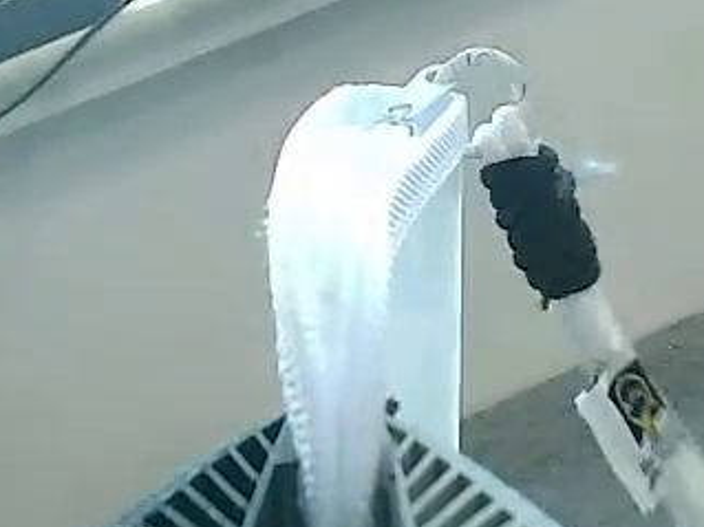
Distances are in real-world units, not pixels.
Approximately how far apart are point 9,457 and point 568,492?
29.2 cm

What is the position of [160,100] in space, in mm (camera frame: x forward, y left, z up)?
(489, 94, 80)

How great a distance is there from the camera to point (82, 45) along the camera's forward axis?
17.16 inches

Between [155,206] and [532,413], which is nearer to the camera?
[155,206]

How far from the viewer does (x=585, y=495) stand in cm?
49.0

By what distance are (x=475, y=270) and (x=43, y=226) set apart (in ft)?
0.77

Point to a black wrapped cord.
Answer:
(541, 217)

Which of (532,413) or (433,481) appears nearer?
(433,481)

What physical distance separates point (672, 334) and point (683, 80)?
0.489 feet

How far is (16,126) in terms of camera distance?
1.451ft

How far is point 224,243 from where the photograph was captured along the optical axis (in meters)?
0.52

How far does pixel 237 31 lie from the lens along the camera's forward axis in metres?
0.46

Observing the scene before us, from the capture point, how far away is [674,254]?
0.59 m

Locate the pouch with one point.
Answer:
(363, 278)

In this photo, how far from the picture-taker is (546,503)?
1.623ft

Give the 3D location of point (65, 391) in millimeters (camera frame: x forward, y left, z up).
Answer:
(527, 152, -68)

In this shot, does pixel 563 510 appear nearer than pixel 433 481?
No

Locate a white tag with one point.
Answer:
[652, 437]

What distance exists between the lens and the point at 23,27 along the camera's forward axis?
0.43 meters
